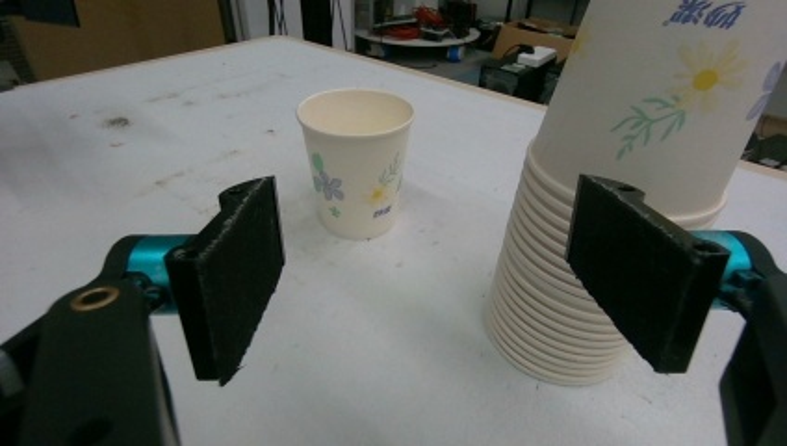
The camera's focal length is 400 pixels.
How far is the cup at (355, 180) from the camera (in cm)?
26.5
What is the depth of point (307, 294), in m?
0.230
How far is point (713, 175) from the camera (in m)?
0.125
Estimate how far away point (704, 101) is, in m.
0.113
